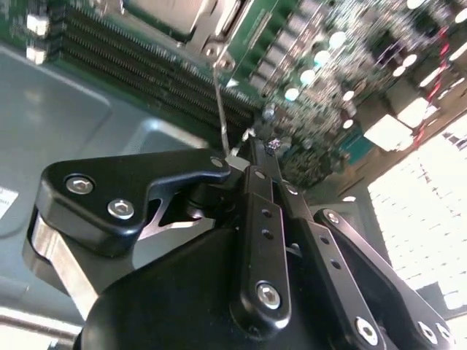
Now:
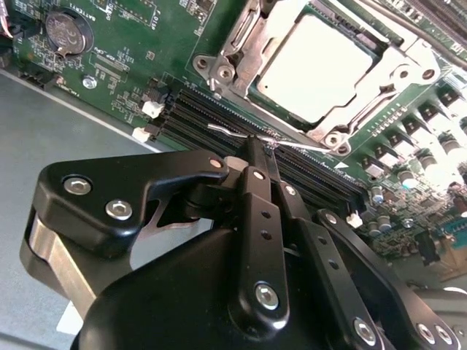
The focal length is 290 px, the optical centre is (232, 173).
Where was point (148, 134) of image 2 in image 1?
[41, 55]
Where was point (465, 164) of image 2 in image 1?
[337, 73]
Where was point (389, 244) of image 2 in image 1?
[299, 170]
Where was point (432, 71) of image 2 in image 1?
out of view
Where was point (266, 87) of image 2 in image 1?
out of view
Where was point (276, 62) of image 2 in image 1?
out of view
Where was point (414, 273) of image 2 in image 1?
[321, 194]
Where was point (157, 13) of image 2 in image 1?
out of view
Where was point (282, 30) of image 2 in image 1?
out of view
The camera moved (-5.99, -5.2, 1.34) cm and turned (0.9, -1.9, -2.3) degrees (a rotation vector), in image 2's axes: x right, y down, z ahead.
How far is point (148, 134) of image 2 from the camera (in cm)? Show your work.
Same point in image 1: (41, 55)
Lens distortion: small
With the camera's turn undone = (41, 55) rotated by (-0.9, 1.9, 2.3) degrees = (60, 55)
Disparity in x = 60 − 148 = -88 px
Pixels from centre = 60 − 232 = -172 px
Depth = (focal length × move right − pixels from centre × move ahead) / disparity = (290 × (-5.99) − (-172) × 1.34) / (-88) = (-1737.1 − (-230.48)) / (-88) = -1506.62 / (-88) = 17.1 cm
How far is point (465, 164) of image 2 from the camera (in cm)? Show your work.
Same point in image 1: (337, 73)
Lens distortion: small
With the camera's turn undone = (337, 73) rotated by (-0.9, 1.9, 2.3) degrees = (351, 81)
Disparity in x = 351 − 465 = -114 px
Pixels from centre = 351 − 232 = 119 px
Depth = (focal length × move right − pixels from centre × move ahead) / disparity = (290 × (-5.99) − 119 × 1.34) / (-114) = (-1737.1 − 159.46) / (-114) = -1896.56 / (-114) = 16.6 cm
